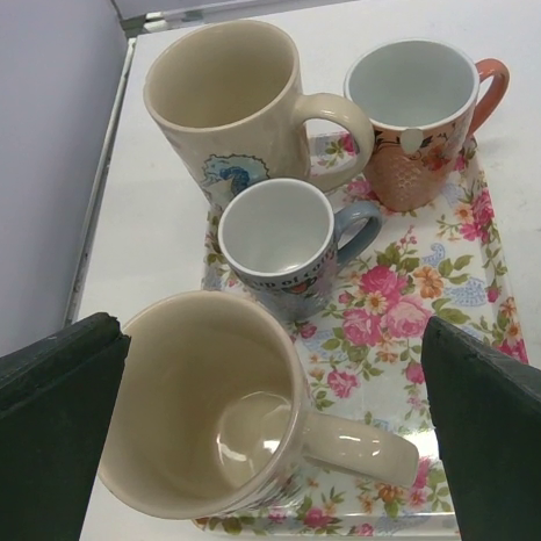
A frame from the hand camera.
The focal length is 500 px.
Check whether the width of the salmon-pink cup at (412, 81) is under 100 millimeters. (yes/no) yes
